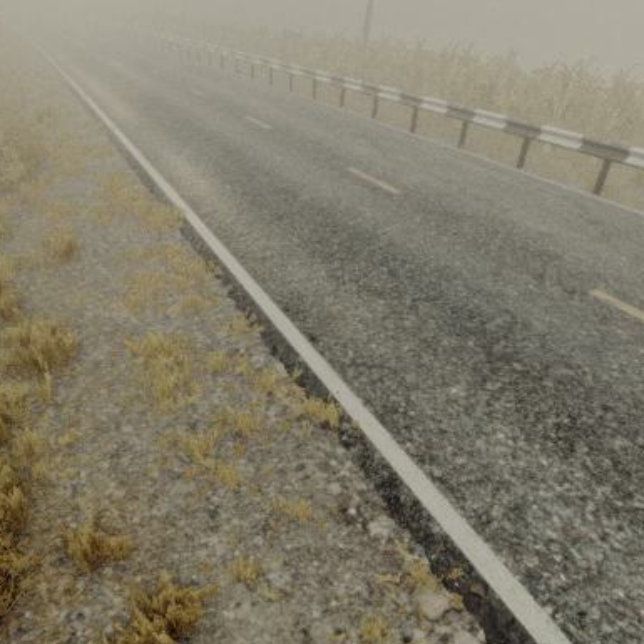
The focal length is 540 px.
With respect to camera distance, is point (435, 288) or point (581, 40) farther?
point (581, 40)

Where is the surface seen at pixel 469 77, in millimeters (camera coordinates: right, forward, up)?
(4042, 16625, 6787)

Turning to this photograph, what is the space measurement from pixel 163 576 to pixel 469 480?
2.26 meters

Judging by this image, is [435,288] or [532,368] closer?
[532,368]

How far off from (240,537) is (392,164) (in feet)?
31.4

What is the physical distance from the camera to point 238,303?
6.38 meters

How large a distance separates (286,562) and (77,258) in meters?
5.70

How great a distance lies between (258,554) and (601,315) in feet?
15.4

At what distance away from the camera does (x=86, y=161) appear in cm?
1188

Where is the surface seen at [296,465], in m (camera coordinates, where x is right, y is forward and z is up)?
(-0.21, 4.15, -1.15)

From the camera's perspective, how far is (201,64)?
2843cm

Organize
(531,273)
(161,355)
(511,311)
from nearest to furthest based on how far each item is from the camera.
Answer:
(161,355) → (511,311) → (531,273)

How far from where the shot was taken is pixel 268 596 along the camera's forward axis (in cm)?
312

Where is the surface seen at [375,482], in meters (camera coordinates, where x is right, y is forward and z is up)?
(0.39, 3.99, -1.23)

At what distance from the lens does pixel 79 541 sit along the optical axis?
10.4ft

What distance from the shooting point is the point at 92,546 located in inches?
127

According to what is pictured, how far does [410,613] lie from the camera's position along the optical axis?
3.13 m

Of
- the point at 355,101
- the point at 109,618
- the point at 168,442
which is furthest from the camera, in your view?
the point at 355,101

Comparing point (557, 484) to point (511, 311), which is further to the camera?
point (511, 311)

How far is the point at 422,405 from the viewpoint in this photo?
183 inches

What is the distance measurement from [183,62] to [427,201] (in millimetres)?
23604

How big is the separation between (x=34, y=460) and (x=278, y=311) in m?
2.99

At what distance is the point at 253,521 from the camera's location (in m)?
3.63
